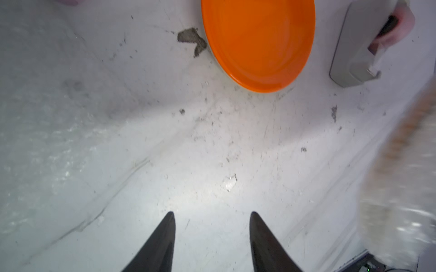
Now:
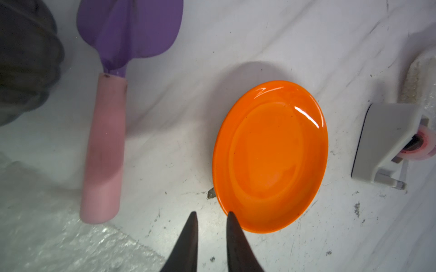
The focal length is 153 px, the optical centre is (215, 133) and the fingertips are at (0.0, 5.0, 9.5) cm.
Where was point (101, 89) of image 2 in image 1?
out of view
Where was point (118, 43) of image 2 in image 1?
out of view
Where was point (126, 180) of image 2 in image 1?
out of view
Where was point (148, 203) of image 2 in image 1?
[112, 22]
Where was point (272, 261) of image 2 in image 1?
[245, 137]
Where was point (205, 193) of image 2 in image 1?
[175, 34]
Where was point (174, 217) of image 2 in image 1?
[142, 48]
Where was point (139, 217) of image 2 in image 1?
[103, 35]
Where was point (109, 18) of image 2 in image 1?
out of view
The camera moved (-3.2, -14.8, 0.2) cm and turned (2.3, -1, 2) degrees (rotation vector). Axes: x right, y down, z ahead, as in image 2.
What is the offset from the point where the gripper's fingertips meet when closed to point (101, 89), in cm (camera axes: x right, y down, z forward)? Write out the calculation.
In image 1: out of view, so can't triangulate
Estimated depth: about 10.2 cm
Right of the camera: about -7.6 cm
Down from the camera: about -2.7 cm
Offset = (right, down, depth) - fingertips = (-7.6, -2.7, 10.2) - (0.0, 5.0, 9.5) = (-7.6, -7.7, 0.7) cm
Would closing now pinch that exact spot? no
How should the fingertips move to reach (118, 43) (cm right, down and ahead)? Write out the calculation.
In image 1: out of view, so can't triangulate
Estimated depth: about 10.2 cm
Right of the camera: about -6.5 cm
Down from the camera: about -5.6 cm
Offset = (right, down, depth) - fingertips = (-6.5, -5.6, 10.2) - (0.0, 5.0, 9.5) = (-6.5, -10.6, 0.7) cm
Would closing now pinch that exact spot? no
